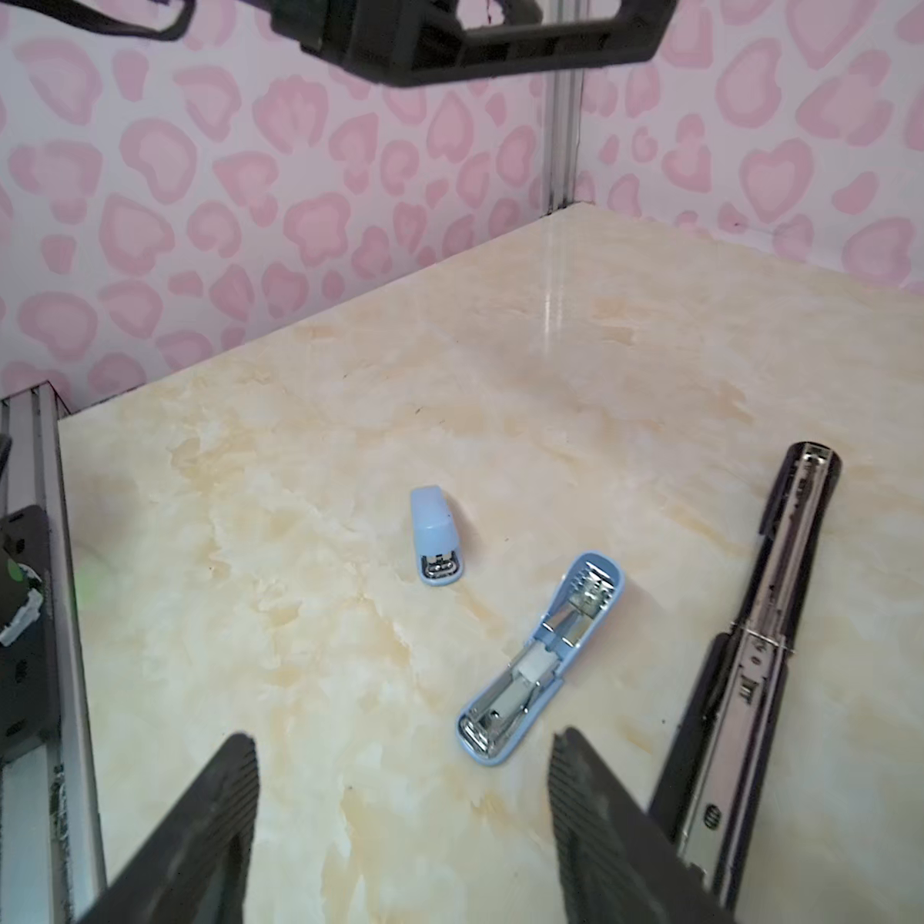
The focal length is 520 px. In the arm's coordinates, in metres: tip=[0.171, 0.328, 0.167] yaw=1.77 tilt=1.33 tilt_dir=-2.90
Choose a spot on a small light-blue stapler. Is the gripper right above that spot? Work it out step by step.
Small light-blue stapler: at (541, 661)
Spot straight below the gripper: below the picture
Offset right in the picture ~ 0.049 m
Offset up in the picture ~ 0.095 m
Picture right, in the arm's axes = (cos(yaw), sin(yaw)) = (cos(1.77), sin(1.77)) = (-0.198, 0.980)
Picture up, in the arm's axes = (-sin(yaw), cos(yaw)) = (-0.980, -0.198)
Move = offset right * picture right + offset up * picture up = 0.049 * (-0.198, 0.980) + 0.095 * (-0.980, -0.198) = (-0.103, 0.029) m
Target = tip + move = (0.171, 0.328) + (-0.103, 0.029) = (0.068, 0.357) m
Length of the move = sqrt((-0.103)**2 + 0.029**2) = 0.107 m
Lined up (within 0.02 m)? 0.107 >= 0.02, so no
